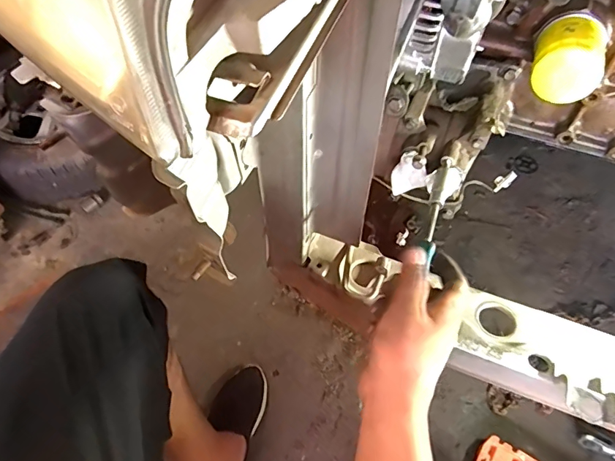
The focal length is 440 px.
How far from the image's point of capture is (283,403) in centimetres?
94.2

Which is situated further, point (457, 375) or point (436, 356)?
point (457, 375)

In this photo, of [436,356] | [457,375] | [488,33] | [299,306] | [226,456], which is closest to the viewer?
[436,356]

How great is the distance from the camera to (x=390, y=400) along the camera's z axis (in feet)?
1.12

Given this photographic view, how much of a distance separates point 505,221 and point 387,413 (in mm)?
964

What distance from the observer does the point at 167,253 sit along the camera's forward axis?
119.3 centimetres

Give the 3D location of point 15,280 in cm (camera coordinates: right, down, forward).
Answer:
(-73.6, 12.5, 109.2)

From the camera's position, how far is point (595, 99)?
53.1 cm

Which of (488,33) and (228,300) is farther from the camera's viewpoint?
(228,300)

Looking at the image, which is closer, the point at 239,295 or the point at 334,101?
the point at 334,101

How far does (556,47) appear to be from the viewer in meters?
0.44

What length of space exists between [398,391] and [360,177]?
0.20 metres

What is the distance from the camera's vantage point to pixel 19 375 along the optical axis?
48.4 centimetres

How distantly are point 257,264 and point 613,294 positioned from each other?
0.88m

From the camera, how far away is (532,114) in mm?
592

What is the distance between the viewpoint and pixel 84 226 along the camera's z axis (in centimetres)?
119.0

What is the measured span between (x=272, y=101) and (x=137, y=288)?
433 mm

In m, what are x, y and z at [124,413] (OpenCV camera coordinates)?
(-0.209, 0.208, 0.495)

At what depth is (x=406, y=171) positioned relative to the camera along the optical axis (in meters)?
0.51

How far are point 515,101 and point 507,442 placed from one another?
0.66 m

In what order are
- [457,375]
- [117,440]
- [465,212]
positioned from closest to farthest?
[117,440], [457,375], [465,212]

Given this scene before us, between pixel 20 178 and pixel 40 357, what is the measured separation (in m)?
0.74

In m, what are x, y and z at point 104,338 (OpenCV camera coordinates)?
(-0.234, 0.125, 0.501)
